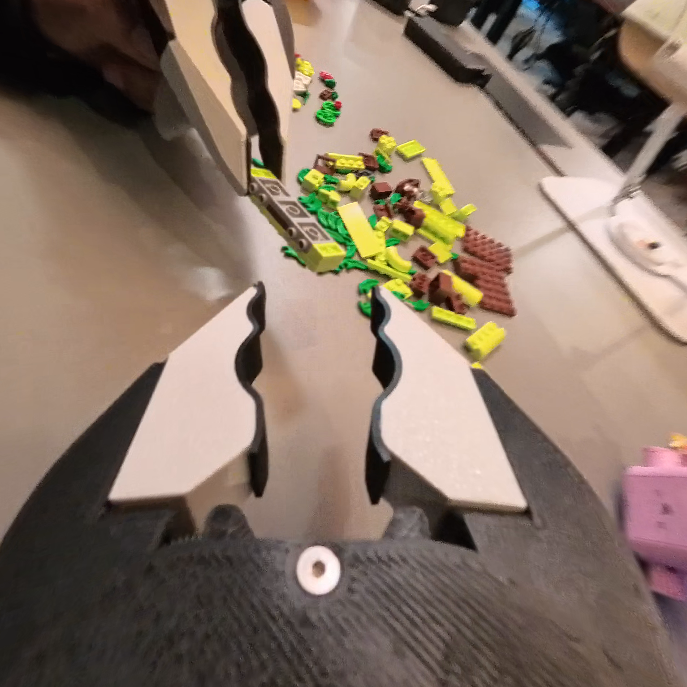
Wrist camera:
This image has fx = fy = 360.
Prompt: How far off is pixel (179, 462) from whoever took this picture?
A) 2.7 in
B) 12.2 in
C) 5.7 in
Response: A

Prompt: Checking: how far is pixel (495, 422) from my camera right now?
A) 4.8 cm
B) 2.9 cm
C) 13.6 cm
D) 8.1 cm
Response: D

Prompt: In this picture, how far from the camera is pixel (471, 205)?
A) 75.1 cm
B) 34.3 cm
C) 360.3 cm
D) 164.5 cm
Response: B

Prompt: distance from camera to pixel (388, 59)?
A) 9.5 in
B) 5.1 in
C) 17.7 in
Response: C

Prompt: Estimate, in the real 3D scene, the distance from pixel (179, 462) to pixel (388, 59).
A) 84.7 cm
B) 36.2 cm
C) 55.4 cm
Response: C

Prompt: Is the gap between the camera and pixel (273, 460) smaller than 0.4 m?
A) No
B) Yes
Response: B

